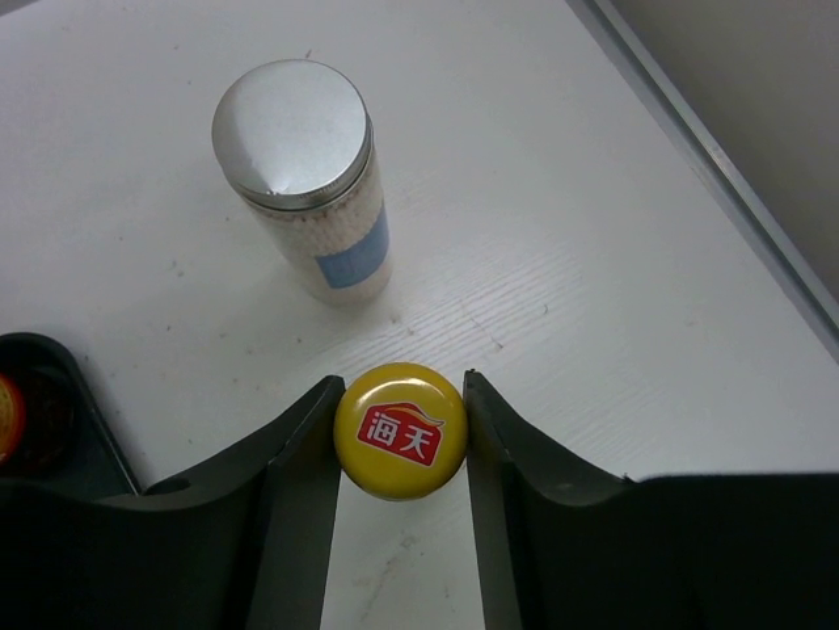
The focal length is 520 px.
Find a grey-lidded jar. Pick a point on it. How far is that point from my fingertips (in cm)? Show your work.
Where the fingertips would meet: pixel (404, 386), depth: about 14.9 cm
Grey-lidded jar: pixel (292, 127), depth: about 18.6 cm
Ahead = object depth - fingertip depth = 18.6 - 14.9 = 3.7 cm
Right of the fingertips: about -4.2 cm
Down from the fingertips: about -8.9 cm
Total distance = sqrt(ahead^2 + right^2 + down^2) = sqrt(3.7^2 + (-4.2)^2 + (-8.9)^2) = 10.5 cm
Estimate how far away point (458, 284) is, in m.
0.329
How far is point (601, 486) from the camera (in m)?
0.071
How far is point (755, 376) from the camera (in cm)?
31.7
